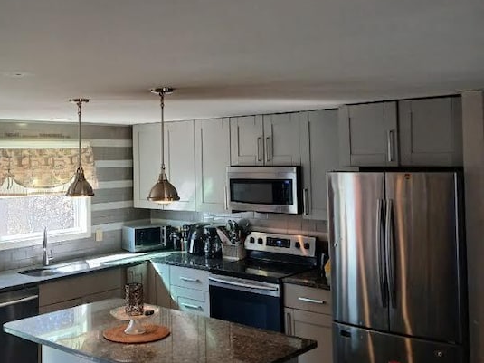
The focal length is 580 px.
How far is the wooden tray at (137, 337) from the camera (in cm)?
320.1
